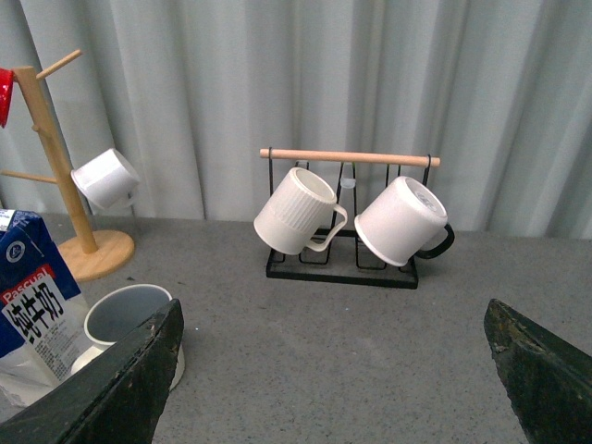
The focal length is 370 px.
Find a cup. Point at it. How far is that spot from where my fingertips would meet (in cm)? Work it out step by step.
Where the fingertips would meet: pixel (325, 309), depth ~ 10.0 cm
Cup: pixel (302, 201), depth ~ 46.8 cm
Ahead = object depth - fingertip depth = 46.8 - 10.0 = 36.8 cm
Right of the fingertips ~ 0.0 cm
Down from the fingertips ~ -5.4 cm
Total distance = sqrt(ahead**2 + right**2 + down**2) = sqrt(36.8**2 + 0.0**2 + (-5.4)**2) = 37.2 cm
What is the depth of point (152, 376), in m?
0.081
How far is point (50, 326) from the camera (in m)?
0.321
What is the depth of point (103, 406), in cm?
6.5
